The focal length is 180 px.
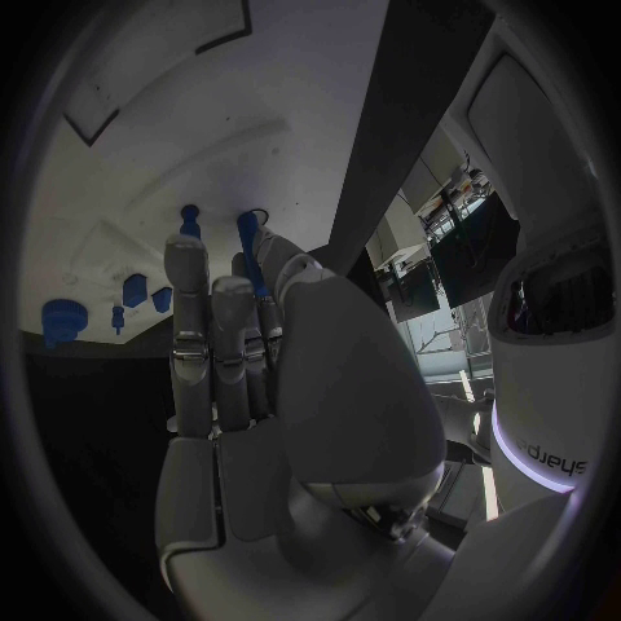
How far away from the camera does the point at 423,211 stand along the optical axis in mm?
867

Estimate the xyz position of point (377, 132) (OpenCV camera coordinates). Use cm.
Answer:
(5.3, -10.7, 10.1)

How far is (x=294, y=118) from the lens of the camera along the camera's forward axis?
7.6 centimetres

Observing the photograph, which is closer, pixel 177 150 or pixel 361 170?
pixel 177 150

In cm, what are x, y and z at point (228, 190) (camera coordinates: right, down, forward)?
(-5.2, -6.1, 9.7)

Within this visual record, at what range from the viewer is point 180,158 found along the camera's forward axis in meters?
0.065

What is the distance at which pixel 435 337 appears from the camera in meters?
2.760

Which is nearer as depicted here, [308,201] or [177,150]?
[177,150]

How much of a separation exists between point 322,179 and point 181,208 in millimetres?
108

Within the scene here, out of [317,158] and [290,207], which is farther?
[290,207]

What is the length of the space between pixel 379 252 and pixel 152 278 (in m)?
1.658

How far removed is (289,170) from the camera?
0.106 meters

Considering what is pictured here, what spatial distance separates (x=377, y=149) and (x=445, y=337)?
3559 millimetres

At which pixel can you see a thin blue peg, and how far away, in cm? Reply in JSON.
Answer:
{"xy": [247, 241], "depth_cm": 12.2}

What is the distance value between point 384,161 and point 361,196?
4.4cm

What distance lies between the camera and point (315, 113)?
0.076 meters

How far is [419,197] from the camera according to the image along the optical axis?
0.797m

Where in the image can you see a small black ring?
(258, 215)

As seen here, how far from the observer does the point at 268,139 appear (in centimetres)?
8.0

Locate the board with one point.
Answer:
(168, 117)
